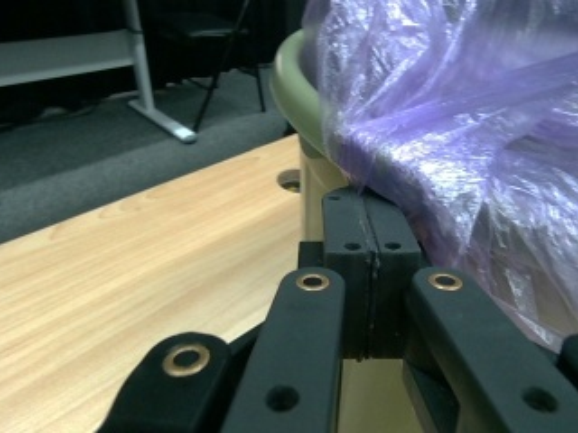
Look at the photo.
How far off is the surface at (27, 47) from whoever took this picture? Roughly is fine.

Close to 161 centimeters.

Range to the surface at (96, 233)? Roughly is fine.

I'd say 35 centimeters.

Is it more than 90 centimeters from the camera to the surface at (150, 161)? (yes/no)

Yes

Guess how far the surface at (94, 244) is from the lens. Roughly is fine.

It's about 34 centimeters away.

